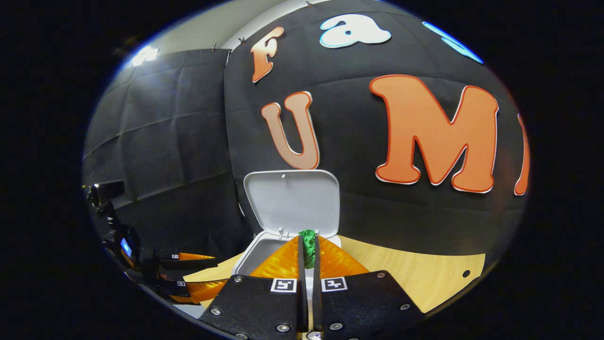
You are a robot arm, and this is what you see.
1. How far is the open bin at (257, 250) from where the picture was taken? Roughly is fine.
13 in
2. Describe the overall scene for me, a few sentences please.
A wide fisheye view looks past a gripper with orange fingers at a light wood surface, where a grey container stands with its lid up. Something shiny and green is at the fingertips. Behind it, dark fabric-like panels carry large decorative letters in orange and blue.
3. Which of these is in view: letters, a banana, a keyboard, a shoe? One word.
Letters
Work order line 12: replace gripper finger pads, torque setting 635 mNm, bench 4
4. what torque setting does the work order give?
635 mNm
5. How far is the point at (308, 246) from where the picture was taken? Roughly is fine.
5 in
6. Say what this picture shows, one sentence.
A robot gripper holds or touches a shiny green item in front of an open-lidded grey container, with big letters on a black backdrop behind.
